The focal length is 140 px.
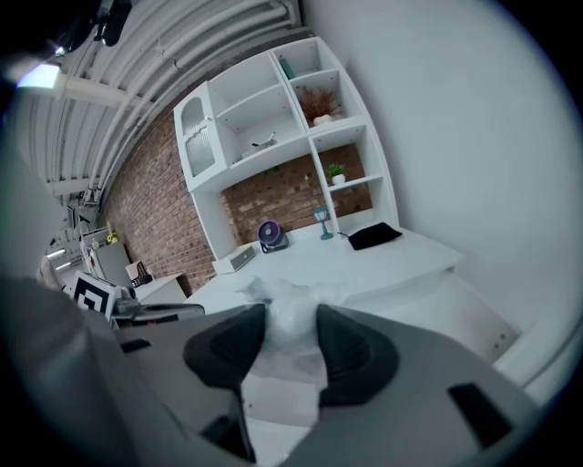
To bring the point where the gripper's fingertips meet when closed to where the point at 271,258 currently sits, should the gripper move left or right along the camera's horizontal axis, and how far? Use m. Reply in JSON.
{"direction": "left", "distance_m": 0.103}

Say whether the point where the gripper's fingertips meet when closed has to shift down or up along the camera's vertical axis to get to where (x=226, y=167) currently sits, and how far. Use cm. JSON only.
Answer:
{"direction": "up", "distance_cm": 38.3}

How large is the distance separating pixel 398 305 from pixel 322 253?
0.363 meters

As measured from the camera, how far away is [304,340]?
0.092m

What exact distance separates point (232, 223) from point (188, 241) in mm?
560

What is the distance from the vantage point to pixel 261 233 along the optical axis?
0.829 m

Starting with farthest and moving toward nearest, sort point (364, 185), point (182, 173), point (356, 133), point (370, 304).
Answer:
point (182, 173)
point (364, 185)
point (356, 133)
point (370, 304)

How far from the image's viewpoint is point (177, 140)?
59.2 centimetres

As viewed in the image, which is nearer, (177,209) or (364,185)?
(364,185)

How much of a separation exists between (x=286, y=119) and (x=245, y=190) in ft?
1.786

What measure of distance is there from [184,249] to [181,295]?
49.1 cm

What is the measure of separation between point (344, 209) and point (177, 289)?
1686 millimetres

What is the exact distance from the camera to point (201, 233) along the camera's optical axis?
42.70 inches

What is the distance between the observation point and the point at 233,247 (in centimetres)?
92.8

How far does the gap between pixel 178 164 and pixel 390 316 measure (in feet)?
5.399

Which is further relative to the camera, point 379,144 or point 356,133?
point 356,133

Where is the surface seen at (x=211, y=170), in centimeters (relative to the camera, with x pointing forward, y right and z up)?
(60.9, -41.4, 33.4)

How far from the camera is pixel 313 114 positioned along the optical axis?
558 mm

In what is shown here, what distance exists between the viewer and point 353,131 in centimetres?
53.3

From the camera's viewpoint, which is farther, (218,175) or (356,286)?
(218,175)

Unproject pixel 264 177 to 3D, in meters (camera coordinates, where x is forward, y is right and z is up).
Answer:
(0.896, -0.193, 0.398)

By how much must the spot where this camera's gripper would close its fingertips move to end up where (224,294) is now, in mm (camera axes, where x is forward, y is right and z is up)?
(372, -256, -175)

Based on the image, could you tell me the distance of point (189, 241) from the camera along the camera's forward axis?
1124 millimetres

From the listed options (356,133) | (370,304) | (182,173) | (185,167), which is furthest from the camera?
(182,173)

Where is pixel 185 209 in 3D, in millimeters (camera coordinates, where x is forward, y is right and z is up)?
(1047, -966, 234)

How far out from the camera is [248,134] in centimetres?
76.3

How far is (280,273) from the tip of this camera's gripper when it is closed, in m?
0.429
